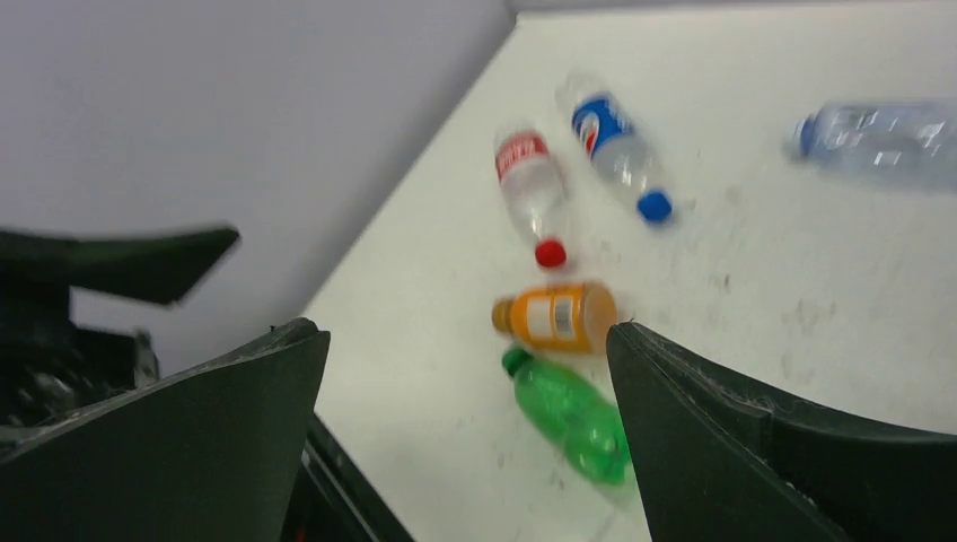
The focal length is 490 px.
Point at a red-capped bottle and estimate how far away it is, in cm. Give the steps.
Pixel: (529, 175)
Edges: (507, 205), (564, 186)
Span in the image = sqrt((564 - 507)^2 + (205 - 186)^2) = 60 px
Real span: about 6.8 cm
Depth = focal length * real span / span in the image = 490 * 6.8 / 60 = 55.5 cm
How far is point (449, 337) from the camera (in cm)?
56.8
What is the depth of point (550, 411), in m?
0.403
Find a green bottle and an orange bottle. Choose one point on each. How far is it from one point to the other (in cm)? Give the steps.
Green bottle: at (576, 418), depth: about 38.1 cm
Orange bottle: at (560, 316), depth: about 42.5 cm
Difference in the image plane: about 7.5 cm
Depth difference = 42.5 - 38.1 = 4.4 cm
Straight-line distance = sqrt(difference in the image plane^2 + depth difference^2) = sqrt(7.5^2 + 4.4^2) = 8.7 cm
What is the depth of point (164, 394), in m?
0.085
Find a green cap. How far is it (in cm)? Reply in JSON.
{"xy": [516, 356], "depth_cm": 46.6}
